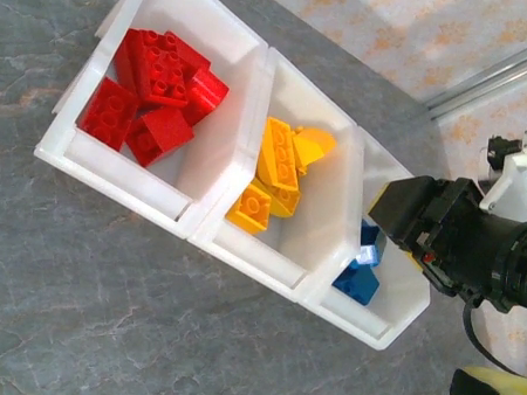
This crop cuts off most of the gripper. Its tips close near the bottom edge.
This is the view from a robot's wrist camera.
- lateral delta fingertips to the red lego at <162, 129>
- 4.5 cm left
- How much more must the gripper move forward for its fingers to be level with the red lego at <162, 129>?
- 27.4 cm
